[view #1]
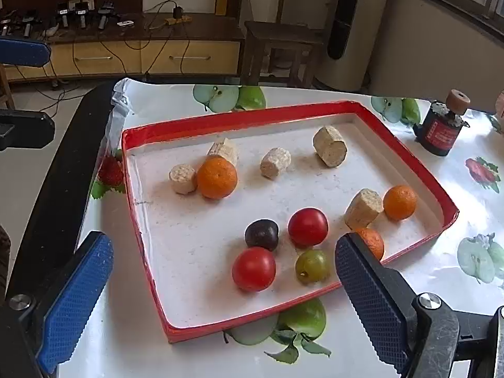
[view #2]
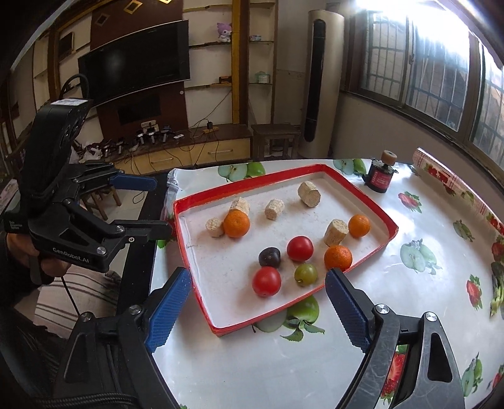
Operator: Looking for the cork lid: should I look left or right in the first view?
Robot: Right
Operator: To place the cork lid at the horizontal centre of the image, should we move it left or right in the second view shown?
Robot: Left
